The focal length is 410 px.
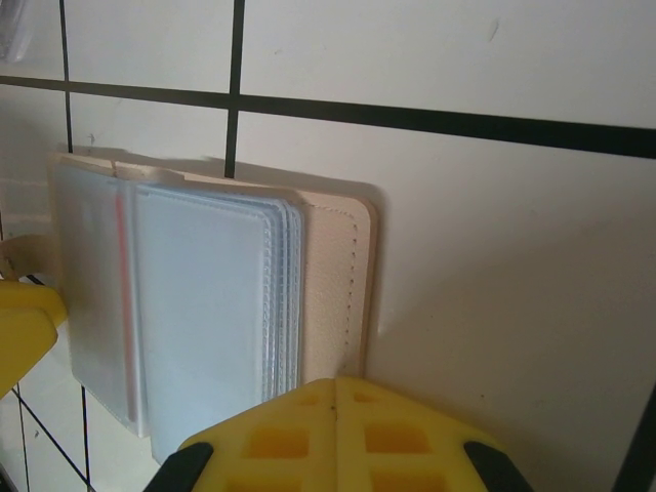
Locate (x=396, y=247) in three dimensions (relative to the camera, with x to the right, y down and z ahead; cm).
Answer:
(1.4, -0.1, 8.0)

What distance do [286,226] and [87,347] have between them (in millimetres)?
130

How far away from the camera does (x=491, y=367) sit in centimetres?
7.4

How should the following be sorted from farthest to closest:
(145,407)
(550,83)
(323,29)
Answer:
(145,407) > (323,29) > (550,83)

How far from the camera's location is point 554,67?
0.200 feet

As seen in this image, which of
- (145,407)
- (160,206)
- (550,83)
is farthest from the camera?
(145,407)

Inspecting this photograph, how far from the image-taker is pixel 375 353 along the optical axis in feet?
0.290

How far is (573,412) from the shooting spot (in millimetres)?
67

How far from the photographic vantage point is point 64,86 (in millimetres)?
160

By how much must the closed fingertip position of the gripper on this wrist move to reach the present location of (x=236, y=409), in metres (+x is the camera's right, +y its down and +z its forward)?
(-0.027, 0.008, 0.015)

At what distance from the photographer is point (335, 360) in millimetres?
92

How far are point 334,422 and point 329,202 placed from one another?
4.3 cm

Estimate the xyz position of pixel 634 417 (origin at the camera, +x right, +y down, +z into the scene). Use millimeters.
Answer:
(47, 26, 62)

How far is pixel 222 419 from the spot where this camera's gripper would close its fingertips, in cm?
3.9

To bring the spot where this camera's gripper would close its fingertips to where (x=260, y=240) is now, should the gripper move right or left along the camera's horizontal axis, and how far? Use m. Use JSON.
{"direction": "left", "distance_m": 0.017}

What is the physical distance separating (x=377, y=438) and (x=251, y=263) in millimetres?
46

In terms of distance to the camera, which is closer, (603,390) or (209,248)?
(603,390)

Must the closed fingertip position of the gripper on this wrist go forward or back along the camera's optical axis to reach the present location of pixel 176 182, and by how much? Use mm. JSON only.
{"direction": "forward", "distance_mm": 28}

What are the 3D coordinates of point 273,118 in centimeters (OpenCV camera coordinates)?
(-1.3, -3.1, 9.6)

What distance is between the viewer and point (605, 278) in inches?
2.42

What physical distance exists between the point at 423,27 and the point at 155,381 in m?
0.127

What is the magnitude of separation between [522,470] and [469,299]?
3.3 cm

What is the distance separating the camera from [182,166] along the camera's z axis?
4.73 inches

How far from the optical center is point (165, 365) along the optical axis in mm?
127

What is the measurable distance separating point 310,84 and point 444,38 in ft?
0.100

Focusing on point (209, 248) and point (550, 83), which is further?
point (209, 248)

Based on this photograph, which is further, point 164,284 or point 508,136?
point 164,284
